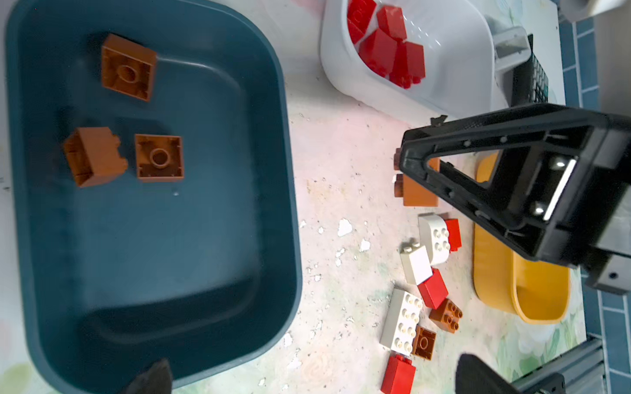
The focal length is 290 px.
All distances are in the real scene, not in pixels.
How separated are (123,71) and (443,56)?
41.0 centimetres

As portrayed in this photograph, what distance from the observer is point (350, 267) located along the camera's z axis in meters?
0.337

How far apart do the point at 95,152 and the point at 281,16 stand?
0.227m

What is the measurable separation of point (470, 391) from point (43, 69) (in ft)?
0.914

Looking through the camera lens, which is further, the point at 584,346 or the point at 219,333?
the point at 584,346

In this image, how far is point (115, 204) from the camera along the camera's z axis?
0.227 metres

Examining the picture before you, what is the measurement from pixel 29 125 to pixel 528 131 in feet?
0.828

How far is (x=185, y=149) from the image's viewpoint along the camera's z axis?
10.05 inches

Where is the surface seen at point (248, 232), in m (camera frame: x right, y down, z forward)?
(-0.064, 0.033, 0.277)

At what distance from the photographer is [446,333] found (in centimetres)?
41.2

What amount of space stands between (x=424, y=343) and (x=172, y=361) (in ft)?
0.949

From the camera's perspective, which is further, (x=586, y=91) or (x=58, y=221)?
(x=586, y=91)

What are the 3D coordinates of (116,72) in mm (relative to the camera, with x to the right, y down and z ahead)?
(-154, -90, 224)

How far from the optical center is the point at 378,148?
1.227ft

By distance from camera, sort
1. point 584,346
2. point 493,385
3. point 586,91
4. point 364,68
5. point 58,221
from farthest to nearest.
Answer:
point 586,91
point 584,346
point 364,68
point 58,221
point 493,385

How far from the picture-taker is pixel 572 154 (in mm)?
108

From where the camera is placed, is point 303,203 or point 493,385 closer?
point 493,385

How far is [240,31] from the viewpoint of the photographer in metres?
0.232

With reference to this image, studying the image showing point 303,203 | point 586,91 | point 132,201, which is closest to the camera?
point 132,201

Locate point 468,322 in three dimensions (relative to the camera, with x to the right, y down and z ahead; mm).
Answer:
(228, 175, 436)

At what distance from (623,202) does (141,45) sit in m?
0.286

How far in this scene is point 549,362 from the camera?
554mm

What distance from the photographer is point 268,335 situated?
0.222 meters
